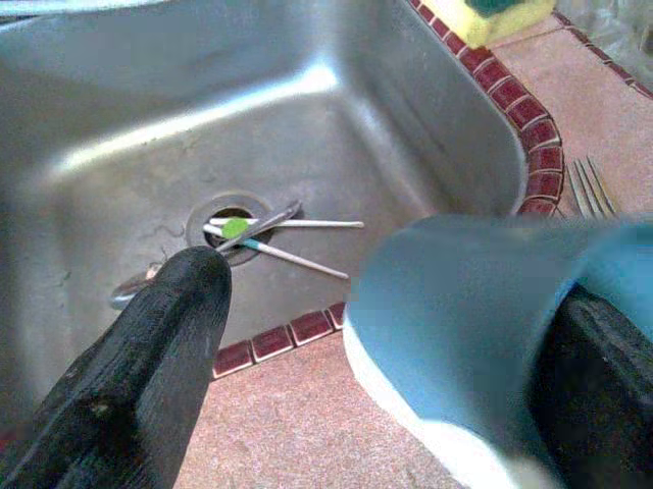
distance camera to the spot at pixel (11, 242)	14.3 in.
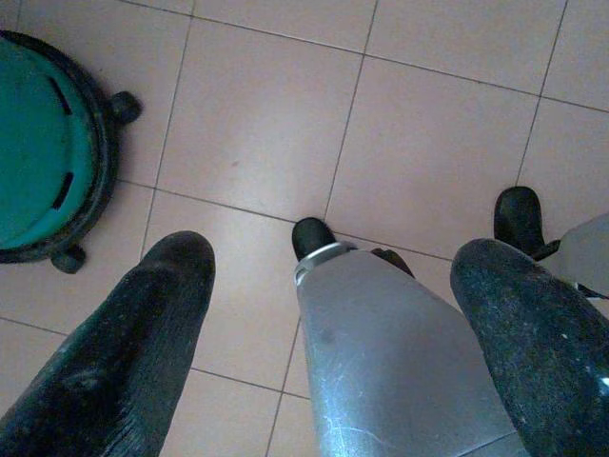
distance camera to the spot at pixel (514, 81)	23.6 in.
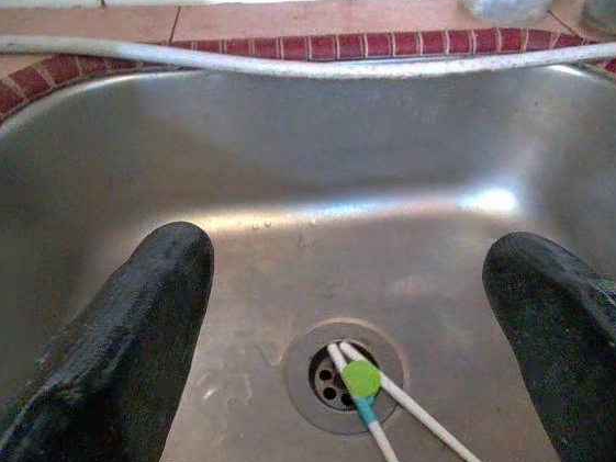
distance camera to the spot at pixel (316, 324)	13.2 in.
